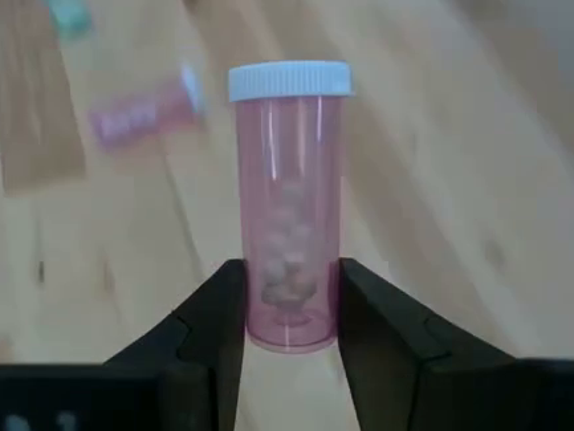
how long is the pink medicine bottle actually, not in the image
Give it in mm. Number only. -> 62
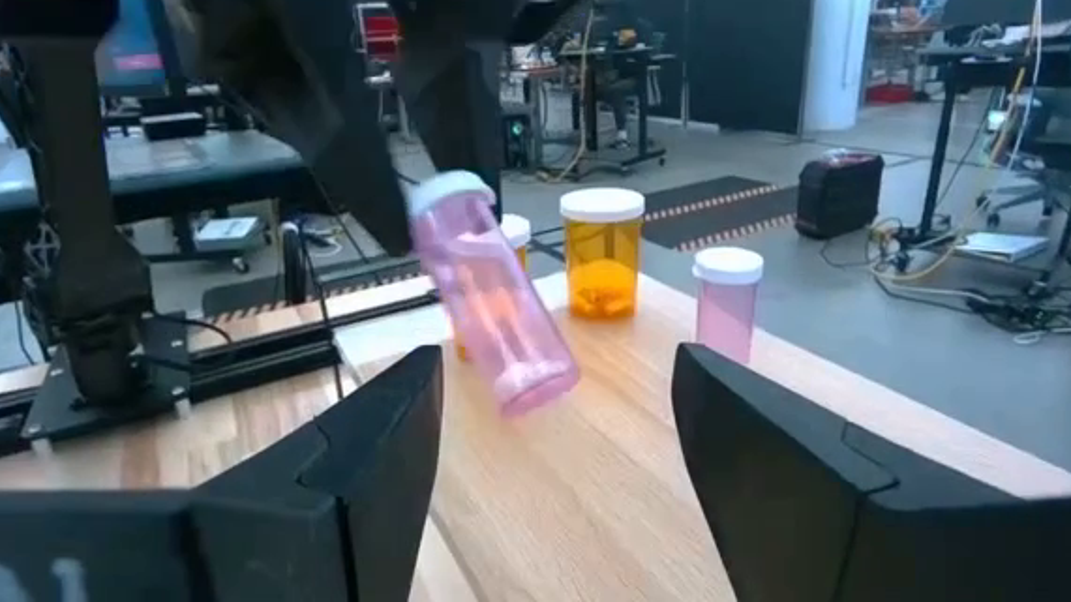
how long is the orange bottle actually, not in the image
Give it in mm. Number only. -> 73
